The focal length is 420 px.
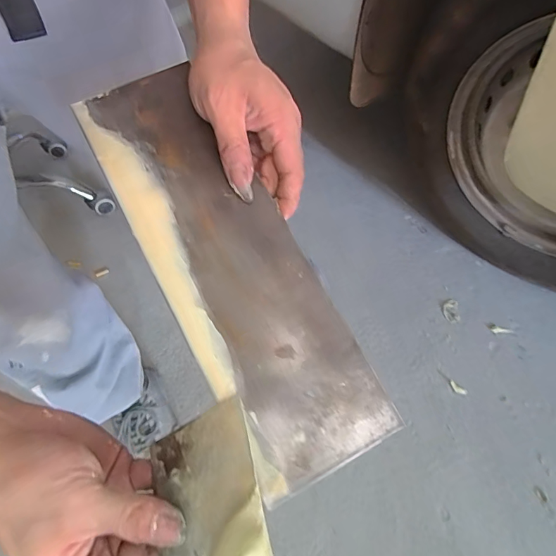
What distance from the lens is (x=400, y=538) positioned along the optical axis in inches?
25.13

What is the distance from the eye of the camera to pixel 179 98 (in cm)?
33.1

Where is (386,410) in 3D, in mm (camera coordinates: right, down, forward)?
(70, 85, 271)

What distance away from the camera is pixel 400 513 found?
66.0cm

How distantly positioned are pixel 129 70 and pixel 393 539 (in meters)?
0.735

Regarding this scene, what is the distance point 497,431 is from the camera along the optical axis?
70.6 cm

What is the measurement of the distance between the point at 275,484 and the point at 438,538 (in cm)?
52.0

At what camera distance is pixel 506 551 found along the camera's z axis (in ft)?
2.010

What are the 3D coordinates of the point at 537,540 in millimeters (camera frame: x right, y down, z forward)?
(379, 383, 615)

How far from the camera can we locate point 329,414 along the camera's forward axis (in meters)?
0.268

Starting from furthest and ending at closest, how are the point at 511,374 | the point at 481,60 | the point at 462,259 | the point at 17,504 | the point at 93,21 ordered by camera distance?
the point at 462,259 > the point at 511,374 > the point at 481,60 > the point at 93,21 > the point at 17,504

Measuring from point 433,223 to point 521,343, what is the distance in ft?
1.029

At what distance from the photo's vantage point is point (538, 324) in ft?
2.655

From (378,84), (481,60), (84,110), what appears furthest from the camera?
(378,84)

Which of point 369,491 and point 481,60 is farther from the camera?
point 369,491

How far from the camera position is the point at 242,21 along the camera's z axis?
1.024 ft

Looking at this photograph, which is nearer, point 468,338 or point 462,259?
point 468,338

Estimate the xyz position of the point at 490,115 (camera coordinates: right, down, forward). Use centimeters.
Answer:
(34.2, -26.1, 67.5)

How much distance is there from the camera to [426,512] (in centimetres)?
65.4

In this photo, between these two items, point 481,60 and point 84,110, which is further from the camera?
point 481,60

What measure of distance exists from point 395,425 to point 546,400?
0.621m

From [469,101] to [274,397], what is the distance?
64.2cm

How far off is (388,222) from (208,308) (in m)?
0.781
